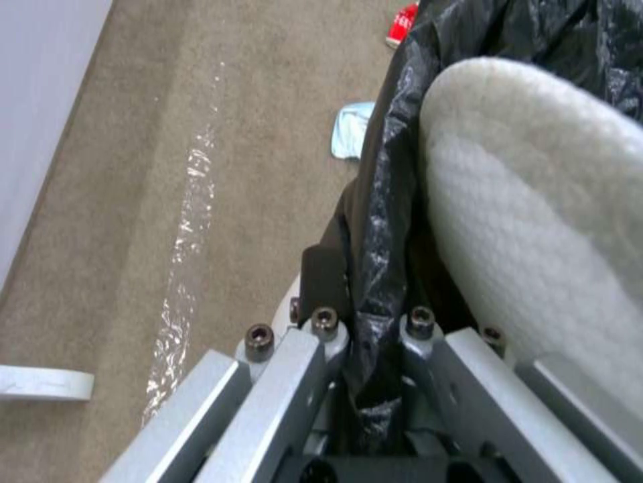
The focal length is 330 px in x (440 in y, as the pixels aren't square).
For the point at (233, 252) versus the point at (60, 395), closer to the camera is the point at (60, 395).
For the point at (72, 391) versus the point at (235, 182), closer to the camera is the point at (72, 391).
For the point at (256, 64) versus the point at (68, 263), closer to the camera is the point at (68, 263).
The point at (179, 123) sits 595 millimetres from the camera.
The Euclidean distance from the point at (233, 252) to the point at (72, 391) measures 246 millimetres.
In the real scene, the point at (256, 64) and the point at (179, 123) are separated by 184 millimetres, point to point.
